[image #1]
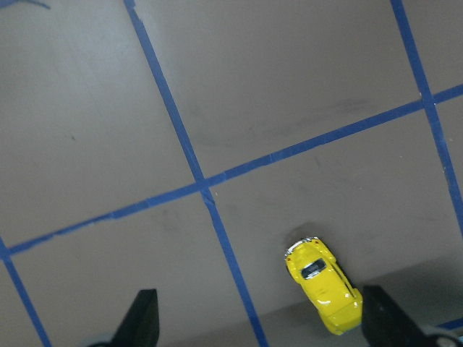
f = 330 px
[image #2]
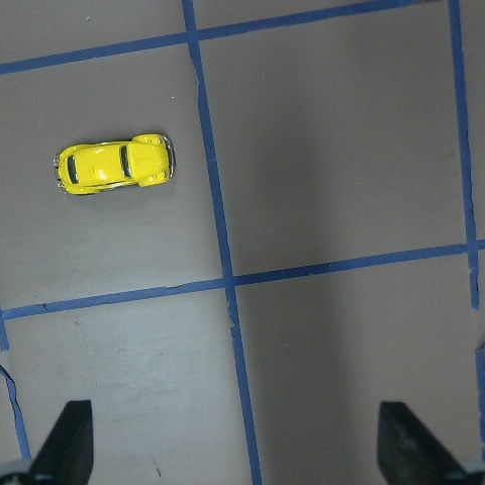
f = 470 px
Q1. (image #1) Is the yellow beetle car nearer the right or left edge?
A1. right

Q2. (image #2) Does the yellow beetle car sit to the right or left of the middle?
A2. left

